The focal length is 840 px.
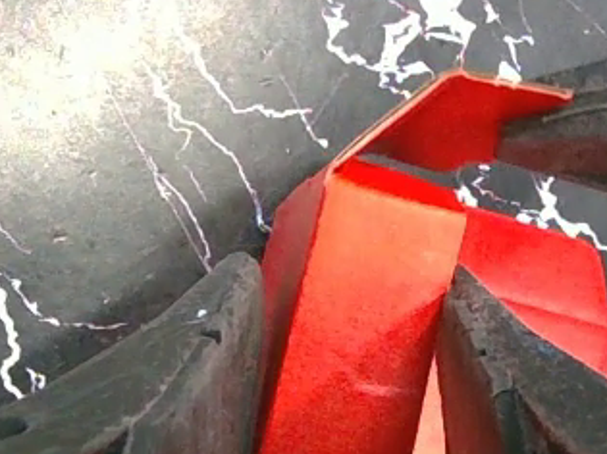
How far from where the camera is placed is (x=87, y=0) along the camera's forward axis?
7.80 inches

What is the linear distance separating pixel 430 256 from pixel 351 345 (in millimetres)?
19

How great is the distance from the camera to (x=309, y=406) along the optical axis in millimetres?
130

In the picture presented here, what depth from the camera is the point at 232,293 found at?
12.7 centimetres

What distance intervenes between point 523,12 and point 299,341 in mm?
157

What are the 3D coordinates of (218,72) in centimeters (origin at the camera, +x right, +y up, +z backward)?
(-2.1, 3.9, -21.1)

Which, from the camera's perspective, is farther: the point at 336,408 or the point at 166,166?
the point at 166,166

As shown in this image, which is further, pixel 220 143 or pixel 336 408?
pixel 220 143

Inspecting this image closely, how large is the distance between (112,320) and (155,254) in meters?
0.018

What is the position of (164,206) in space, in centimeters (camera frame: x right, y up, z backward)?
(-3.3, 0.5, -20.6)

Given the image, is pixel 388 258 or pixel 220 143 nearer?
pixel 388 258

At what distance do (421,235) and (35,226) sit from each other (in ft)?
0.335

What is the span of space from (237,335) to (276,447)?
22 millimetres

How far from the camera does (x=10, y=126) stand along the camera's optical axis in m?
0.192

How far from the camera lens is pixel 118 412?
0.083 meters

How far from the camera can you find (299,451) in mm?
130

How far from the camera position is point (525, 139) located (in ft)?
0.501

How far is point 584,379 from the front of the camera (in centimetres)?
9.1

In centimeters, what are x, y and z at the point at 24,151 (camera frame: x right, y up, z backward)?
(-6.3, 1.8, -19.4)

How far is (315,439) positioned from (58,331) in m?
0.089

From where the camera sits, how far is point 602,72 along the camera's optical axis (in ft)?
0.477
